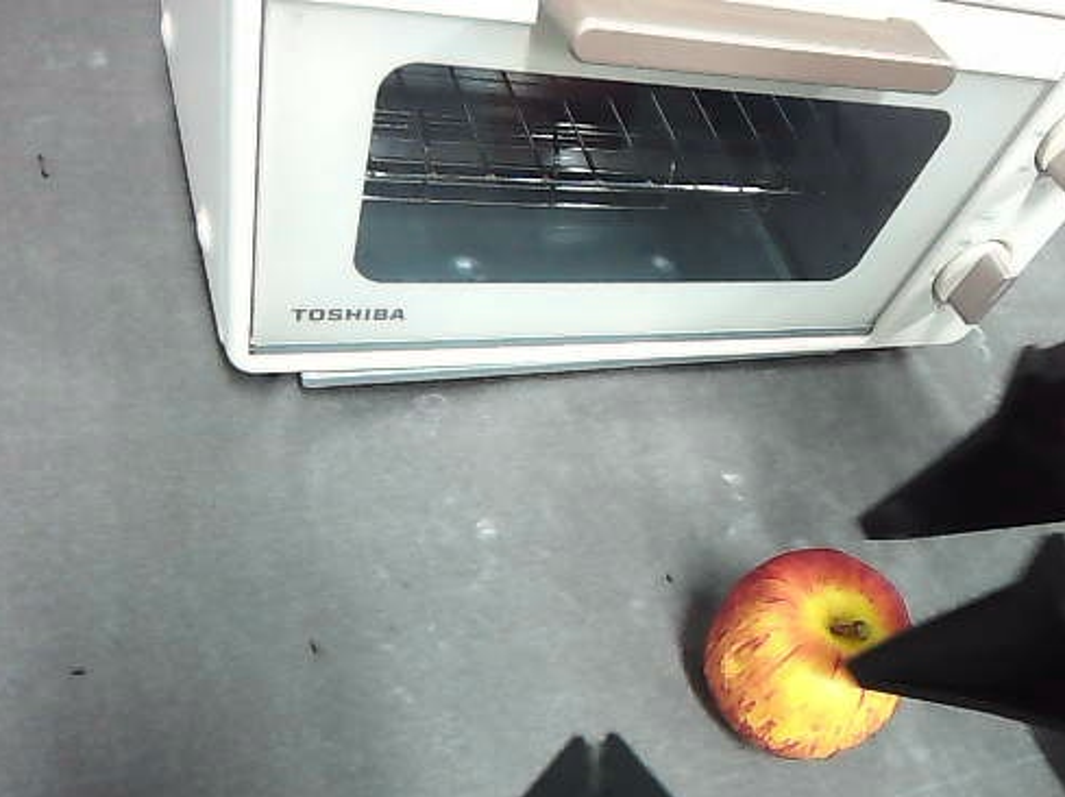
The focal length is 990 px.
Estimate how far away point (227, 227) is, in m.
0.323
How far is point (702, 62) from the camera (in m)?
0.283
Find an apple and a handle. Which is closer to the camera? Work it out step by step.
Apple: at (811, 608), depth ≈ 35.0 cm
Handle: at (724, 38), depth ≈ 28.0 cm
Depths: 28.0 < 35.0
Answer: handle
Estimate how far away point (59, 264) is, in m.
0.407
